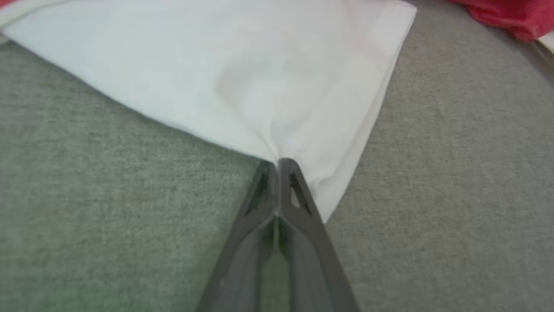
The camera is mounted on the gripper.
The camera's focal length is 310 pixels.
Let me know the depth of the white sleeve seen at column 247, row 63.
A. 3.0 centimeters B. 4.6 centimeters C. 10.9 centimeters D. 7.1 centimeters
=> C
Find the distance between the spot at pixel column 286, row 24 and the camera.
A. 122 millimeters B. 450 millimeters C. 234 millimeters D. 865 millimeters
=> A
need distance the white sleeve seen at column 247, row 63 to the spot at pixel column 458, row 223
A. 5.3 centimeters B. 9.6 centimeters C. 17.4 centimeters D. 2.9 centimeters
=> B
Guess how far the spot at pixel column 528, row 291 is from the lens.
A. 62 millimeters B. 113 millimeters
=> B
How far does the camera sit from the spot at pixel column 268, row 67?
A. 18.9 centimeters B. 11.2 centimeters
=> B
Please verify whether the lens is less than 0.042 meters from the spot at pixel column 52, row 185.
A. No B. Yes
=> A
